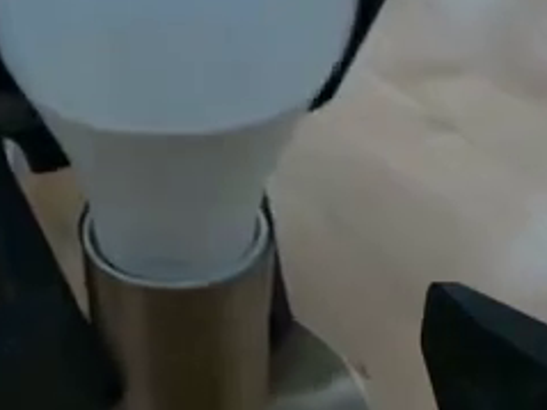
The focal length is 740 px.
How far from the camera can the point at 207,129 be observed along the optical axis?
0.354 ft

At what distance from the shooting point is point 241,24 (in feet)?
0.34

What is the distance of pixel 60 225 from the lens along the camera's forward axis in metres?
0.28

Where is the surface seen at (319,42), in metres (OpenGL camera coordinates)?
(0.006, 0.024, -0.112)

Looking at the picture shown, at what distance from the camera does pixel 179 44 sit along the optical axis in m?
0.10

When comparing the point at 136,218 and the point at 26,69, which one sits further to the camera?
the point at 136,218

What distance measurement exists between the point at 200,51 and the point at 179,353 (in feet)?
0.23

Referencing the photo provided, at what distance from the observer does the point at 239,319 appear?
0.15m

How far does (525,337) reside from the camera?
8.9cm

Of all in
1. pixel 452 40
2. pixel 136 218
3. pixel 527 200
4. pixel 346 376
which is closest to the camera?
pixel 136 218

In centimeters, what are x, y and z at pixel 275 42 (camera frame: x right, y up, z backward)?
(0.0, 2.3, -10.7)

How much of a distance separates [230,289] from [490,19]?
0.34 metres

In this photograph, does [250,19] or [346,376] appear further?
[346,376]

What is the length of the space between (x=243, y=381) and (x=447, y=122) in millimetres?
207

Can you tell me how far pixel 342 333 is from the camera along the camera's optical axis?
23.7 cm

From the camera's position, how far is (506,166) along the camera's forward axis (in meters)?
0.32

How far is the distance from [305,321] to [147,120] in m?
0.15

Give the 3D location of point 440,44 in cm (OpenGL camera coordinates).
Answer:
(8.7, 8.5, -41.1)

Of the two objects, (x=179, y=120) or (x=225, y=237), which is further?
(x=225, y=237)

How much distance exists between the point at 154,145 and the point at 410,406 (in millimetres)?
136

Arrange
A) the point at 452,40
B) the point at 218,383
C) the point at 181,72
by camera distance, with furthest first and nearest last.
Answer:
the point at 452,40 → the point at 218,383 → the point at 181,72

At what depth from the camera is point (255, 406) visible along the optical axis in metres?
0.18

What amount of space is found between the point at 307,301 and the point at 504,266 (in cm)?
6.9
